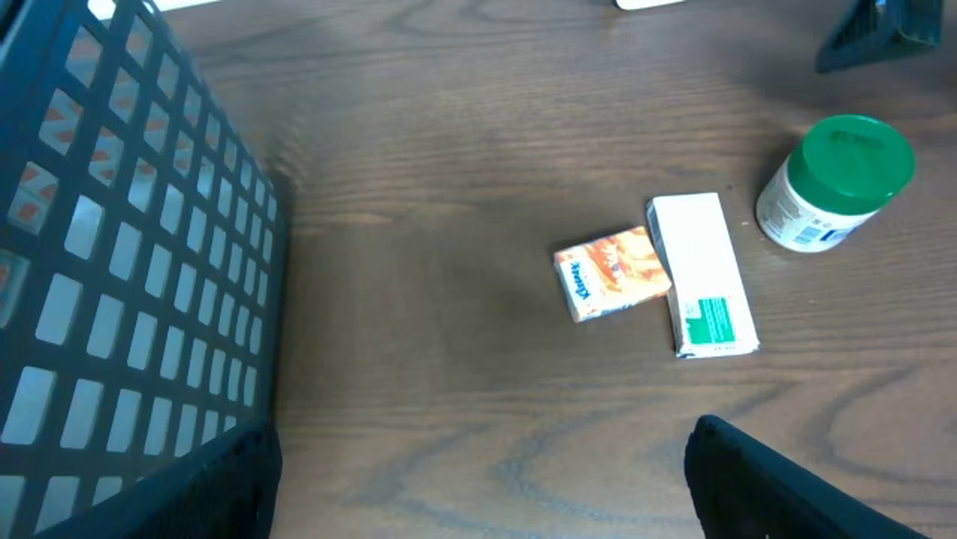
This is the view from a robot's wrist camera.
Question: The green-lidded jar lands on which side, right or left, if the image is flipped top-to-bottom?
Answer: Right

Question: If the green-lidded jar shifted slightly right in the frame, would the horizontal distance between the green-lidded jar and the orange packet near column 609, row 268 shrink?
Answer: No

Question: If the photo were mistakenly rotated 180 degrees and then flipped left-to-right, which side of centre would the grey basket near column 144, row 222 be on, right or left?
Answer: Left

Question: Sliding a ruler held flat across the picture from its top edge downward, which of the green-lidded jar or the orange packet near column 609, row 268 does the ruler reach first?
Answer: The green-lidded jar

